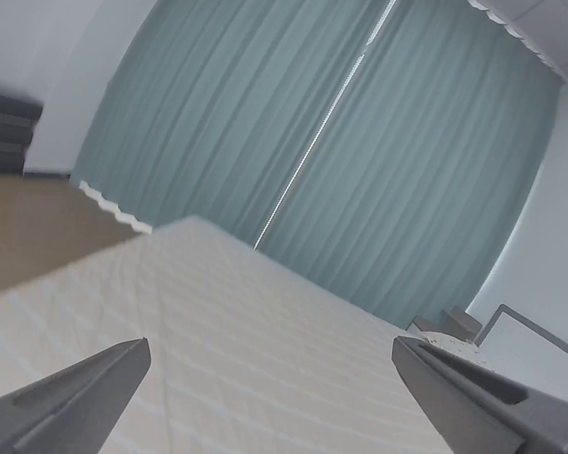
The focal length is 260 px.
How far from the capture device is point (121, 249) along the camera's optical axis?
27.15 inches

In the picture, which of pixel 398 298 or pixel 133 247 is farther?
pixel 398 298

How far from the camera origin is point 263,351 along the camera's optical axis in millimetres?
668

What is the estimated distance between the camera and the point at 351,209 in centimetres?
173.5

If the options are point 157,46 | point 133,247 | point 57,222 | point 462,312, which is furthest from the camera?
point 462,312

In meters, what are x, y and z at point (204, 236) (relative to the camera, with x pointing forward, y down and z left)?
(1.204, 0.045, 0.374)

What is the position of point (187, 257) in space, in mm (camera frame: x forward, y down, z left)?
(920, 112, 348)

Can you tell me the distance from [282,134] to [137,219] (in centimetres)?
124.2

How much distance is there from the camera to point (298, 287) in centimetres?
126.6

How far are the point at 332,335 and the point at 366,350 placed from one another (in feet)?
0.552

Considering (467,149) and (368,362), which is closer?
(368,362)

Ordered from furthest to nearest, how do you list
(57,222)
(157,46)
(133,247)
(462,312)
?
1. (462,312)
2. (157,46)
3. (57,222)
4. (133,247)

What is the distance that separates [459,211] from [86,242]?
7.997 feet

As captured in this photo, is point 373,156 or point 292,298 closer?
point 292,298

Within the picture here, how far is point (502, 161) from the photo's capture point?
1613 millimetres

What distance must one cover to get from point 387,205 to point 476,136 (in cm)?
86.0

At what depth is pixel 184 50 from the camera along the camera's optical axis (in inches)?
62.57

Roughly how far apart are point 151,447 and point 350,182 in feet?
5.469

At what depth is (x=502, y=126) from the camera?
157.1cm

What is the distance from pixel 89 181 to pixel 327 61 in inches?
80.08

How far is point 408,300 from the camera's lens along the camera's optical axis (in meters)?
1.827

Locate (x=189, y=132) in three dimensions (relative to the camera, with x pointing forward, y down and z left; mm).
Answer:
(1690, -651, 652)

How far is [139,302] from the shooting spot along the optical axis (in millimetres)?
557
